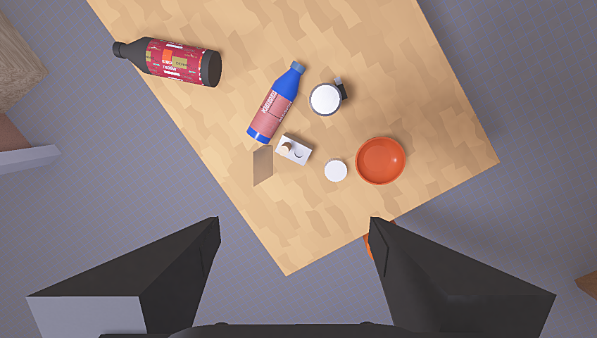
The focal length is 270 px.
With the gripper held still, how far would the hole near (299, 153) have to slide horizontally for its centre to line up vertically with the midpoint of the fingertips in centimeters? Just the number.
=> 4.2
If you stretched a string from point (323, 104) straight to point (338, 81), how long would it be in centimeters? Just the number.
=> 13.4
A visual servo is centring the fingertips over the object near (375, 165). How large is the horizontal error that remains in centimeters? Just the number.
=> 14.4
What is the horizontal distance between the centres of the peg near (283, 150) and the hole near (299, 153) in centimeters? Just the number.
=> 2.7
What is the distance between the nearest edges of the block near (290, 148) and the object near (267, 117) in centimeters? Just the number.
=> 1.8
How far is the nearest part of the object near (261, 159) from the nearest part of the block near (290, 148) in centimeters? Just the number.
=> 1.3
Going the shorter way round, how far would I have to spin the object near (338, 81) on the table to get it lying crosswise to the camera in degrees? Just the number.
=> 68
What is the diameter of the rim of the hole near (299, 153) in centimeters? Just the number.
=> 1.9
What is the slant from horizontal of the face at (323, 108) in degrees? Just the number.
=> 0
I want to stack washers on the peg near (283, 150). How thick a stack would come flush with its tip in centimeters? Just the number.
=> 5.2
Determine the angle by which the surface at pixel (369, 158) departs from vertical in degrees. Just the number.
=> 90
